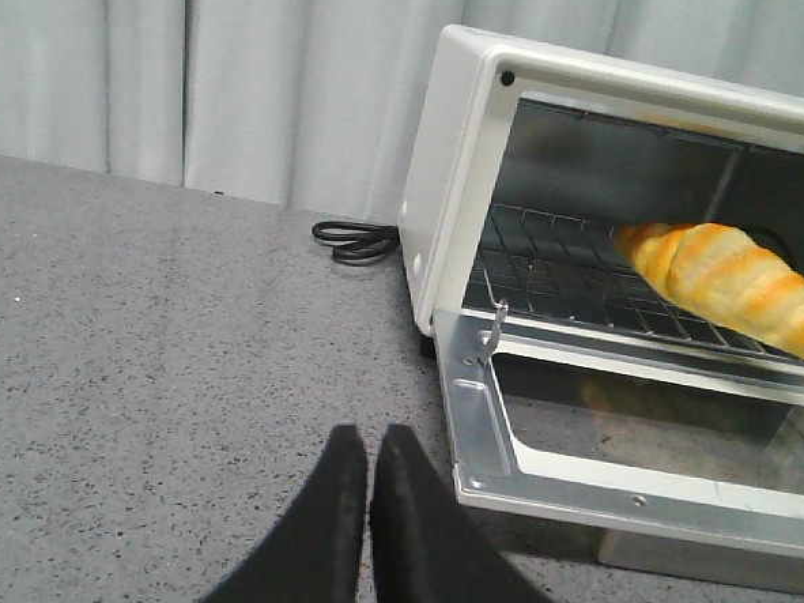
Q: In image terms, is the golden striped bread left of the end effector?
A: No.
Q: Along the tool's pointing axis, how far past the tip is the golden striped bread in centimeters? Round it.
A: 28 centimeters.
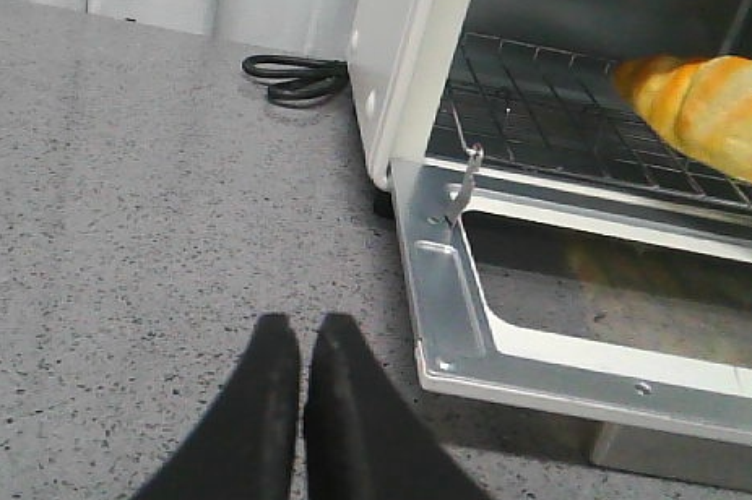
Q: In image terms, is the bread left of the end effector?
A: No.
Q: Along the tool's pointing axis, how far past the tip is the bread in centimeters? Round it.
A: 27 centimeters.
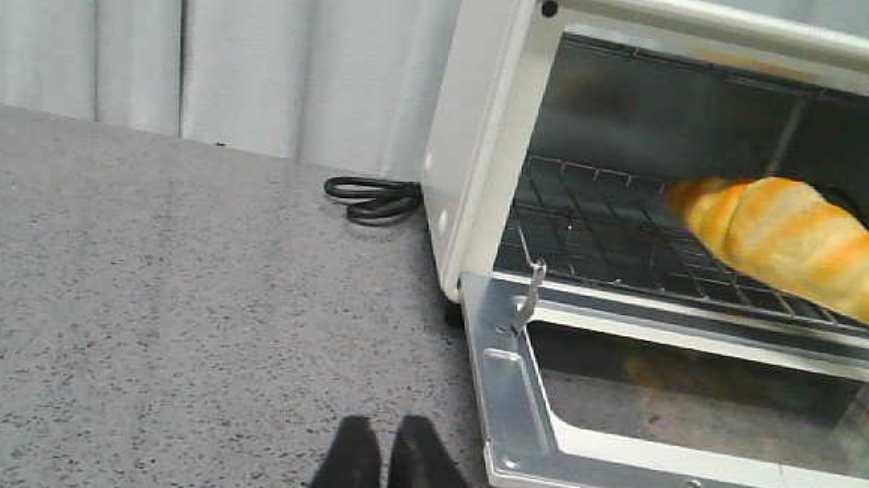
Q: In image terms, is the golden striped bread left of the end effector?
A: No.
Q: Along the tool's pointing axis, how far past the tip is the golden striped bread in centimeters? Round it.
A: 27 centimeters.
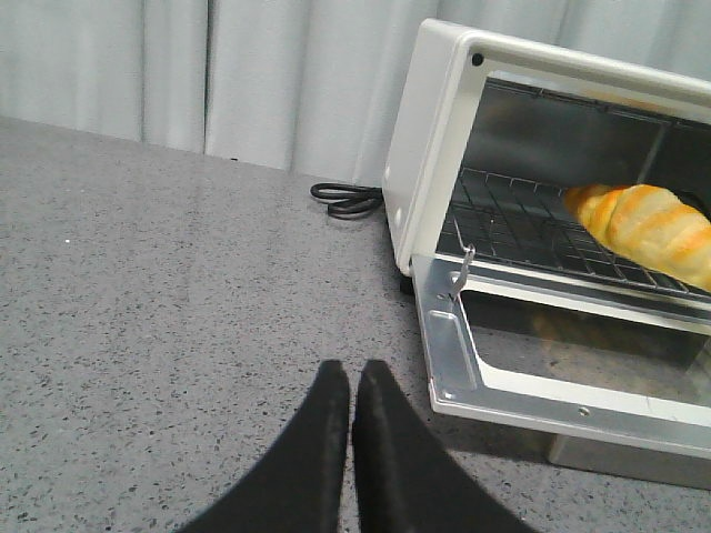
Q: In image terms, is the bread left of the end effector?
A: No.
Q: Along the tool's pointing axis, how far past the tip is the bread in centimeters? Round it.
A: 27 centimeters.
